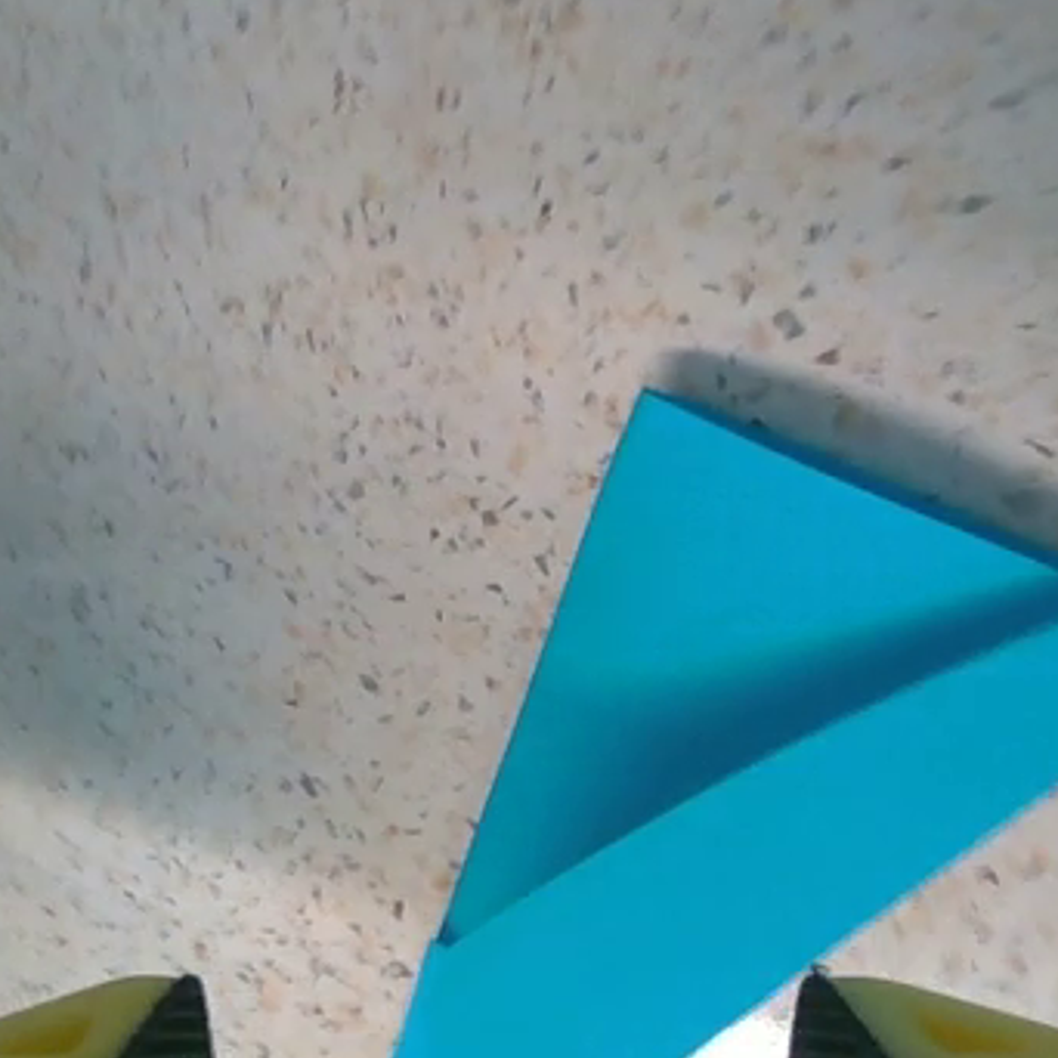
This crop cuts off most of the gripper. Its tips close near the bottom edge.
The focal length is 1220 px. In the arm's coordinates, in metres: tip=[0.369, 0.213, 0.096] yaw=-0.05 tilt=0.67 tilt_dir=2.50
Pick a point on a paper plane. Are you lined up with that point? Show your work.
Paper plane: pixel (790, 762)
Where the gripper would land if lowered vertically: (853, 781)
Offset right in the image ≈ -0.009 m
Offset up in the image ≈ 0.002 m
Image right, in the arm's axes = (cos(yaw), sin(yaw)) = (cos(-0.05), sin(-0.05)) = (0.999, -0.050)
Image up, in the arm's axes = (-sin(yaw), cos(yaw)) = (0.050, 0.999)
Move = offset right × image right + offset up × image up = -0.009 × (0.999, -0.050) + 0.002 × (0.050, 0.999) = (-0.009, 0.002) m
Goal = tip + move = (0.369, 0.213) + (-0.009, 0.002) = (0.360, 0.215) m
Length of the move = √((-0.009)² + 0.002²) = 0.009 m
Lined up (within 0.02 m)? 0.009 < 0.02, so yes
